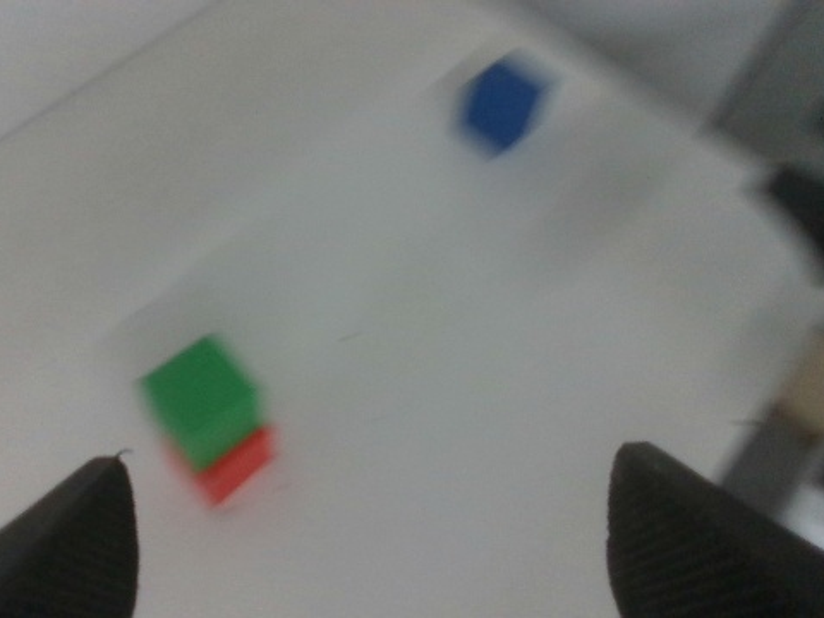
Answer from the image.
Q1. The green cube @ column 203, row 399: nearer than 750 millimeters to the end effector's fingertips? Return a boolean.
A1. true

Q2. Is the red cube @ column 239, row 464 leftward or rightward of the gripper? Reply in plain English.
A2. My answer: left.

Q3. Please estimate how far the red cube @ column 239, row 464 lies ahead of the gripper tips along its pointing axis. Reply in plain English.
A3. Close to 313 millimeters.

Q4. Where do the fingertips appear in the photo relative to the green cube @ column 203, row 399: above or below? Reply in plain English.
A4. In the photo, the fingertips are below the green cube @ column 203, row 399.

